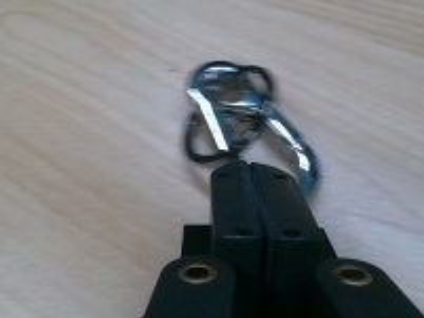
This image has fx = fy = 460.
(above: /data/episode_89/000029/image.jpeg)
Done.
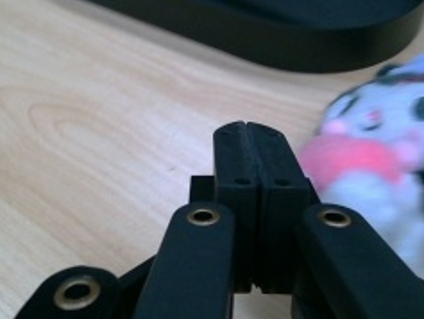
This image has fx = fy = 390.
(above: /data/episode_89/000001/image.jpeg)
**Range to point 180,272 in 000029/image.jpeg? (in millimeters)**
~72 millimetres

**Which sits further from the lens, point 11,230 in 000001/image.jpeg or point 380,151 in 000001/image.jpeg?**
point 11,230 in 000001/image.jpeg

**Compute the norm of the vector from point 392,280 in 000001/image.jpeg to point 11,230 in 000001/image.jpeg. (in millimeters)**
~156 millimetres

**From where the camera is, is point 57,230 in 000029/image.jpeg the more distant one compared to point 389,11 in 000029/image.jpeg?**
nope

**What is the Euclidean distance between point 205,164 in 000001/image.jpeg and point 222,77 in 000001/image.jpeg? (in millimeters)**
~60 millimetres

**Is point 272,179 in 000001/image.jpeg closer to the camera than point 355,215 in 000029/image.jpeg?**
yep

